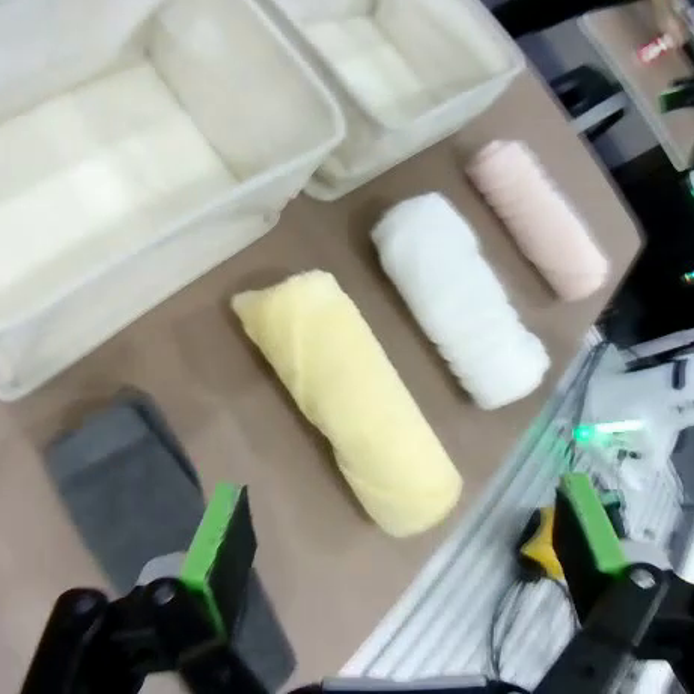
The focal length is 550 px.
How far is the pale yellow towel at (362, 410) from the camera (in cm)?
40.4
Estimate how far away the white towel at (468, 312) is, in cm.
50.2
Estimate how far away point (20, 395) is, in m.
0.30
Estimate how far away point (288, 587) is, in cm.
37.9
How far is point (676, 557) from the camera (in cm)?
93.2
